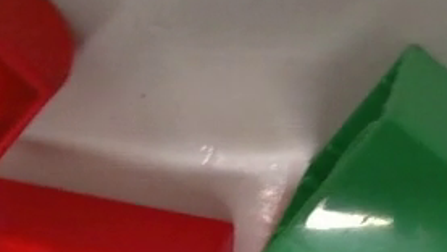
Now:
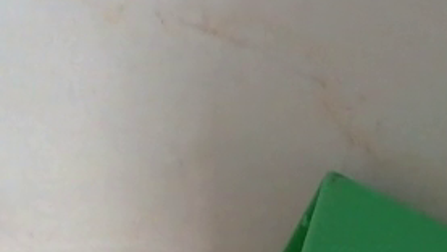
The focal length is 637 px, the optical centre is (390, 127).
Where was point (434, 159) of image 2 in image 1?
out of view
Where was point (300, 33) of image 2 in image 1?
out of view
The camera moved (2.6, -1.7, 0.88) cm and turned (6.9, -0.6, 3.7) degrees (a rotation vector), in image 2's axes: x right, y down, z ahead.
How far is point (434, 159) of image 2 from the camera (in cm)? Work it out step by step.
Same point in image 1: out of view, so can't triangulate
Depth ≈ 9.1 cm
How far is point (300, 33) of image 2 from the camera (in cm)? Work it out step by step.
Same point in image 1: out of view, so can't triangulate
Depth ≈ 8.8 cm
